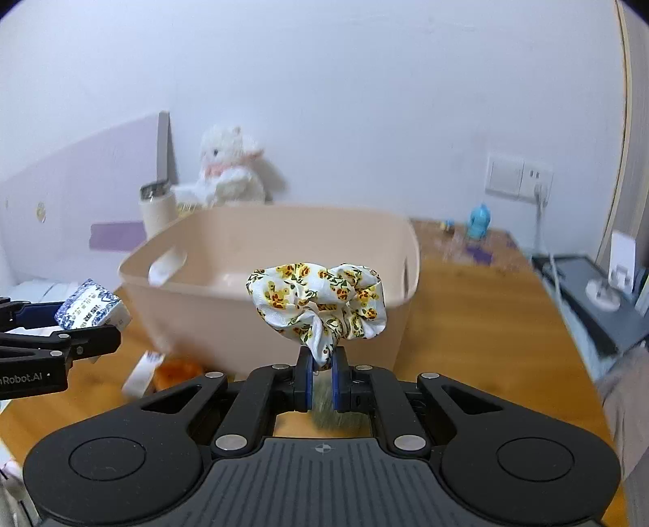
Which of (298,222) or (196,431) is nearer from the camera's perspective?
(196,431)

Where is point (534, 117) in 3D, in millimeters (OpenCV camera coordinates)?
(468, -370, 477)

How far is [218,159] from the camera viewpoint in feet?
1.900

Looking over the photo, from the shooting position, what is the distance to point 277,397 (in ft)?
0.294

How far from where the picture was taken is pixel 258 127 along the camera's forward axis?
0.635m

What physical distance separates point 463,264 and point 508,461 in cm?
50.3

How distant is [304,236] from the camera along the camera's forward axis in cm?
40.9

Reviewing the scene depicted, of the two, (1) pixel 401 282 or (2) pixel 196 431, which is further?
(1) pixel 401 282

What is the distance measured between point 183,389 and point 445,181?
67.4 centimetres

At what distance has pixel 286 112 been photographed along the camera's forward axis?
0.604 metres

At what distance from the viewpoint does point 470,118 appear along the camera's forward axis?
0.526 metres

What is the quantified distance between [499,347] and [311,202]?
1.764 feet

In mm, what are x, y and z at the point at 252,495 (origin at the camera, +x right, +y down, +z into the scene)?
(-12, 36, 42)

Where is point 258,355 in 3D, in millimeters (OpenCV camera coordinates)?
(-58, 63, 258)

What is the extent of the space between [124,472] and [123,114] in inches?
38.93

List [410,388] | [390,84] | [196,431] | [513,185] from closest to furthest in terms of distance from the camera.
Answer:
[196,431] < [410,388] < [390,84] < [513,185]

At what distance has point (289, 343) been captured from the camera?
239 mm

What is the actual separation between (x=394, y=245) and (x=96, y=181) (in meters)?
0.900

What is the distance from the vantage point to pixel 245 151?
58.4 centimetres

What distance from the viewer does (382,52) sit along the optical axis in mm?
489

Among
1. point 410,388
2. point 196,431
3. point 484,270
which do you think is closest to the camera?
point 196,431

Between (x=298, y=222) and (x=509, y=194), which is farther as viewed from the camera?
(x=509, y=194)

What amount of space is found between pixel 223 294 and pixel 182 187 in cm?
43.6
